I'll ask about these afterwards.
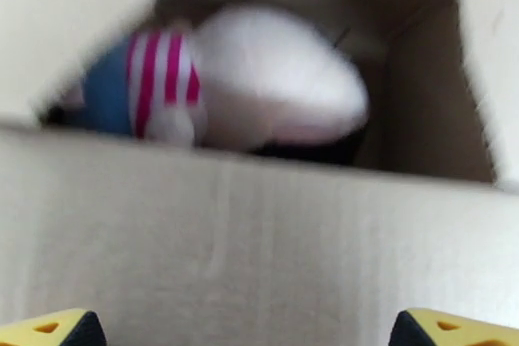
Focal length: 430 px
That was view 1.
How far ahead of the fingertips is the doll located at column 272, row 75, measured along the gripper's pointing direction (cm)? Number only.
12.0

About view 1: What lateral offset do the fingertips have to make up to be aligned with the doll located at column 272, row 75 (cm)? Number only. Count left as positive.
-0.7

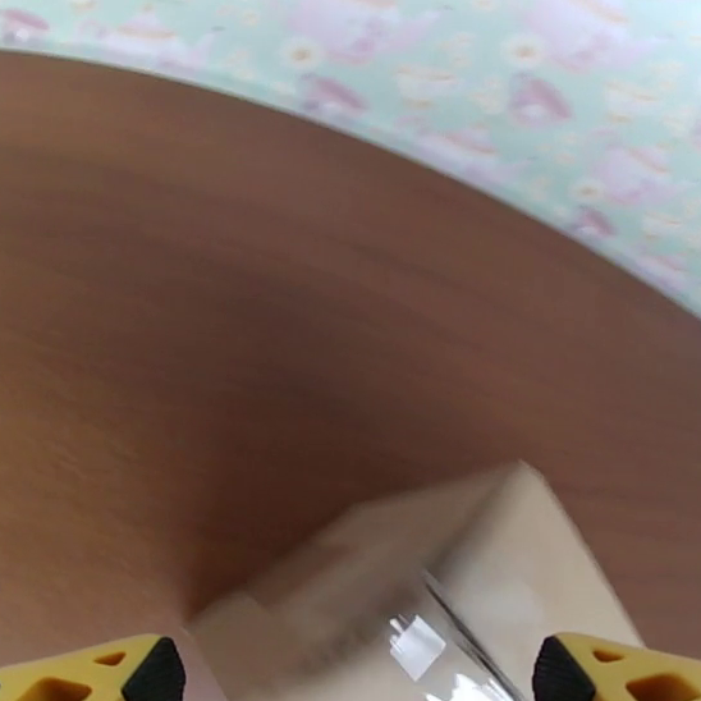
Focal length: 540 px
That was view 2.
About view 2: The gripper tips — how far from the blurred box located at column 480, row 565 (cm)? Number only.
8.5

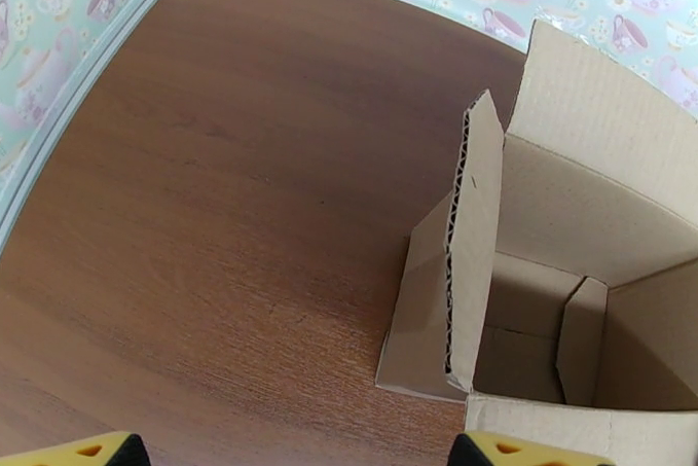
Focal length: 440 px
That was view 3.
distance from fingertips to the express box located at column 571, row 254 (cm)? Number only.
33.0

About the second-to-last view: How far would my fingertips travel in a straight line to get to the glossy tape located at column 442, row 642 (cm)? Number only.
7.7

